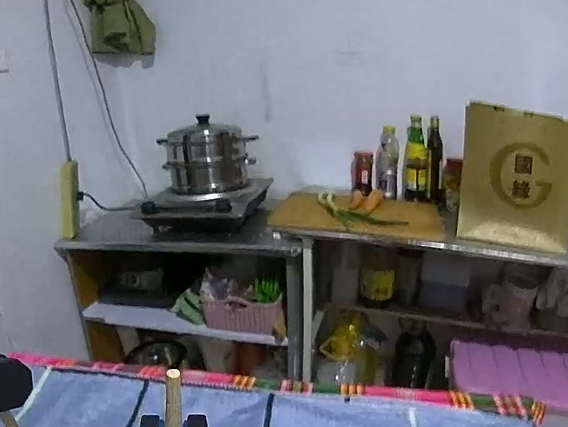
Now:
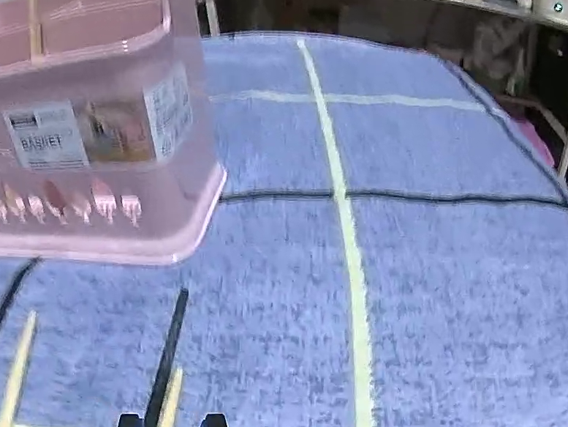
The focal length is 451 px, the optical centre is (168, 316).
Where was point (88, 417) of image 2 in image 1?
out of view
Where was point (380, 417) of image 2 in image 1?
out of view
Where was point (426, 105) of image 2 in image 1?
out of view
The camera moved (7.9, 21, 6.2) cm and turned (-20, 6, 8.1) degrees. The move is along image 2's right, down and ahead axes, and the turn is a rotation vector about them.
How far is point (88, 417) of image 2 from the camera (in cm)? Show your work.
In image 1: out of view, so can't triangulate
Estimated depth ≈ 17.2 cm
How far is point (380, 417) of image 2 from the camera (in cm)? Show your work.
In image 1: out of view, so can't triangulate
Estimated depth ≈ 14.8 cm
